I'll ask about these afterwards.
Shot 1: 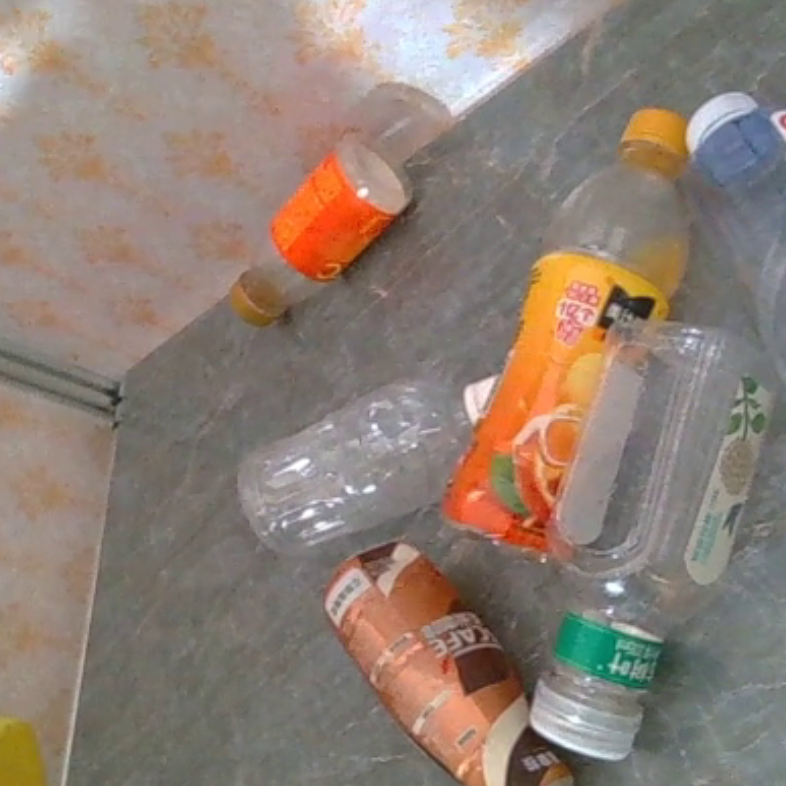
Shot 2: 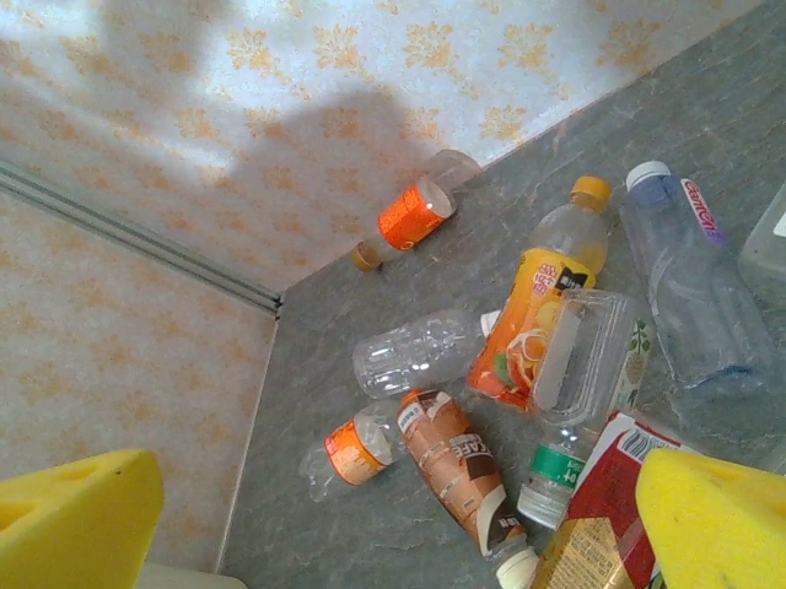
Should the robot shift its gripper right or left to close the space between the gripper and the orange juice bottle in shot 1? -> right
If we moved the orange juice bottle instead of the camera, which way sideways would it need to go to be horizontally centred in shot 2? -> left
